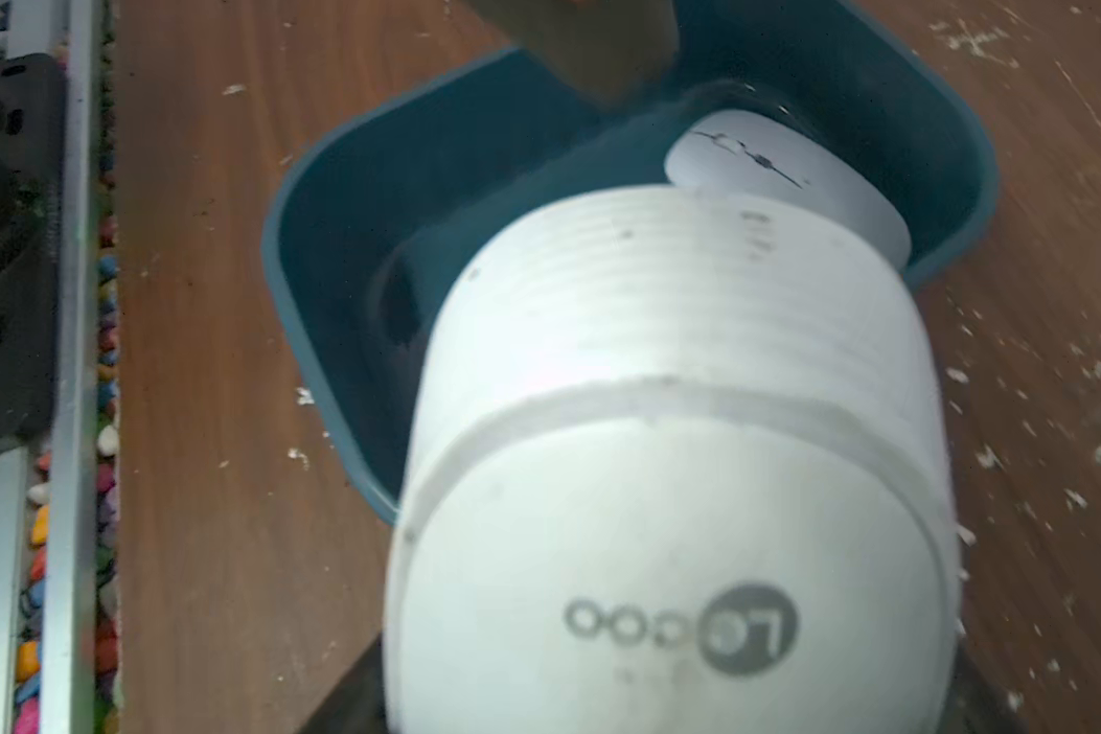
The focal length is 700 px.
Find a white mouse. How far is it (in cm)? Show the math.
Pixel: (738, 154)
Edge pixels: (682, 136), (904, 223)
Size in pixels = √((904 - 682)² + (223 - 136)²) = 238 px
True size ≈ 9.9 cm
Depth = focal length · true size / size in pixels = 700 · 9.9 / 238 = 29.1 cm
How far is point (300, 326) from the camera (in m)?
0.221
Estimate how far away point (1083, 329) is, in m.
0.290
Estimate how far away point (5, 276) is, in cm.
28.9
